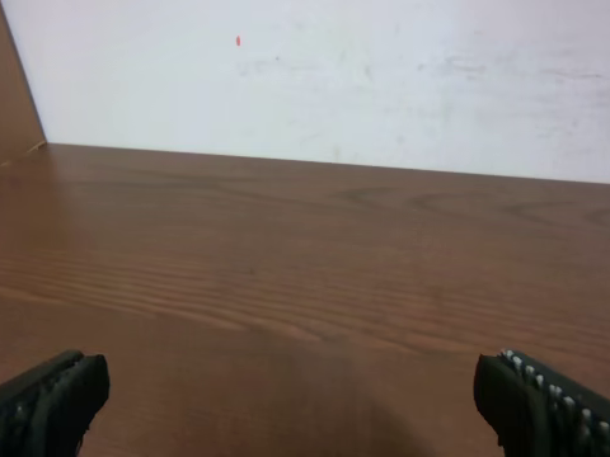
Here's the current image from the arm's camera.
In this picture, how far from the camera is the pale wall at (393, 76)?

55.0 cm

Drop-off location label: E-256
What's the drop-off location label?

The drop-off location label is E-256.

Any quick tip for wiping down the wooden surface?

Wipe gently along the grain.

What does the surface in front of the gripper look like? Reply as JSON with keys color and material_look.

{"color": "brown", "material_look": "wood grain"}

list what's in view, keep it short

Wooden surface, white wall, black gripper fingers.

